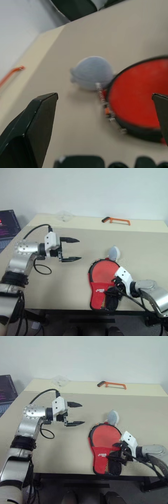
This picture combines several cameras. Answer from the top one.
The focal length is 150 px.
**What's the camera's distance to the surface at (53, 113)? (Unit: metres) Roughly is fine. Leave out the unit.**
0.09

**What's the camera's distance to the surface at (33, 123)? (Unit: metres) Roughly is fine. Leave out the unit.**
0.06

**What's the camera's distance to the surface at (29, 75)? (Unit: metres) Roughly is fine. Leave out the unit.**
0.52

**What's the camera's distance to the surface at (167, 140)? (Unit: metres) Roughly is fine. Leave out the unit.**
0.08

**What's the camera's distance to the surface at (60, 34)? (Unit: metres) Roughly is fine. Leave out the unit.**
0.68

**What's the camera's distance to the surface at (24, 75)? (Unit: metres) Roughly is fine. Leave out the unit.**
0.54

